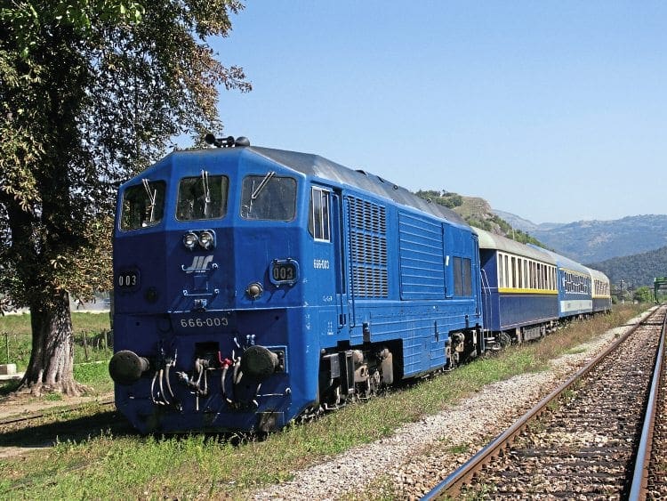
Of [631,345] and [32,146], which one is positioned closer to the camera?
[32,146]

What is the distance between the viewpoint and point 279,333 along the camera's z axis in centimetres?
990

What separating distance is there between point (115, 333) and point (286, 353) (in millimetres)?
2350

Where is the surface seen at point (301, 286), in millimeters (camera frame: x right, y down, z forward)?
(-388, 425, 9914)

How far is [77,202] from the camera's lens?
55.7 feet

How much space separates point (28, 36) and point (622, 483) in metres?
11.3

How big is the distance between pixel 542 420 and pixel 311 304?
3.78m

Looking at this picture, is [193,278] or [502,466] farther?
[193,278]

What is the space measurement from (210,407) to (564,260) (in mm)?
34240

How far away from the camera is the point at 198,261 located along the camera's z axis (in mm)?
10125

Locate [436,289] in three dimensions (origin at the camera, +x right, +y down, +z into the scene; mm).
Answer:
(2006, 764, 16203)

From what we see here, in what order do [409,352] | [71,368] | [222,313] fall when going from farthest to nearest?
[71,368], [409,352], [222,313]

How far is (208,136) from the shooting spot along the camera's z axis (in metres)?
10.8

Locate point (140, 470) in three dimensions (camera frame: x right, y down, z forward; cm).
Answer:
(-195, 222, 840)

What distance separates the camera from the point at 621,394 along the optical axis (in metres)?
14.4

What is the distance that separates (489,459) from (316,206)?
3831 millimetres

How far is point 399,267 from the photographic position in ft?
45.2

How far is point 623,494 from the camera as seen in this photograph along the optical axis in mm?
7227

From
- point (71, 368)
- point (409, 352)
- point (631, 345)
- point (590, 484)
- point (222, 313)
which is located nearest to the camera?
point (590, 484)

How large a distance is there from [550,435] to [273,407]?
342 centimetres

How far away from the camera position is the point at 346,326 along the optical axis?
1122 centimetres

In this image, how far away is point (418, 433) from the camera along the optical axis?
10.7 metres
